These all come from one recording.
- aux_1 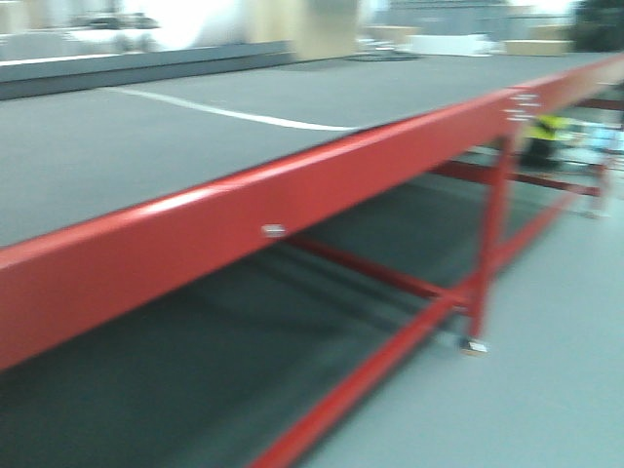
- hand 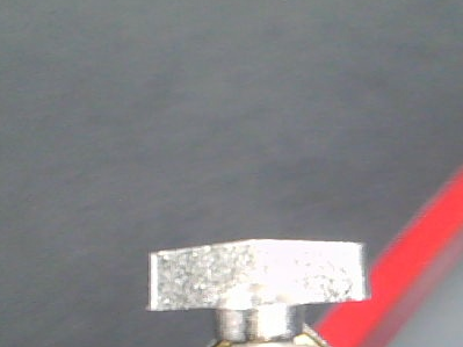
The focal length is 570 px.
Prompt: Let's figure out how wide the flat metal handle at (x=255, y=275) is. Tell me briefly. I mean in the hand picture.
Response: About 13 millimetres.

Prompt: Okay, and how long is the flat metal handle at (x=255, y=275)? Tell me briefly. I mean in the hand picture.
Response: That's around 45 millimetres.

